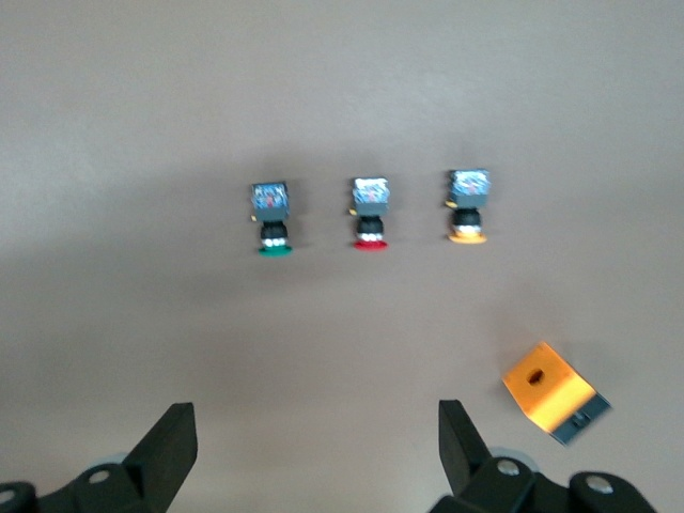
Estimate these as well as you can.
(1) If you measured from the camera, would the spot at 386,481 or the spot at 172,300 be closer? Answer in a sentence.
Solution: Of the spot at 386,481 and the spot at 172,300, the camera is closer to the spot at 172,300.
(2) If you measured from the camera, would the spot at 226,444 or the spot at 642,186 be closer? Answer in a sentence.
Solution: Of the spot at 226,444 and the spot at 642,186, the camera is closer to the spot at 642,186.
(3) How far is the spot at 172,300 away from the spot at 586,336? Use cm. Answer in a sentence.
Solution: The direct distance between the spot at 172,300 and the spot at 586,336 works out to 50.6 cm.
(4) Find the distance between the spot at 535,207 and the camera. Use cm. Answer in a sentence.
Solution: In this image, the depth of the spot at 535,207 is roughly 46.2 cm.
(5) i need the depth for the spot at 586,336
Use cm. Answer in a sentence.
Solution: The camera sees the spot at 586,336 at a depth of 50.9 cm.
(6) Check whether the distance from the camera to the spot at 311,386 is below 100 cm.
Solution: yes
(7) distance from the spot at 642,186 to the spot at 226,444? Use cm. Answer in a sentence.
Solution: The 3D distance between the spot at 642,186 and the spot at 226,444 comes to 59.6 cm.
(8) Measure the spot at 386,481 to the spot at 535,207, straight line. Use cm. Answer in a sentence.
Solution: The 3D distance between the spot at 386,481 and the spot at 535,207 comes to 41.3 cm.
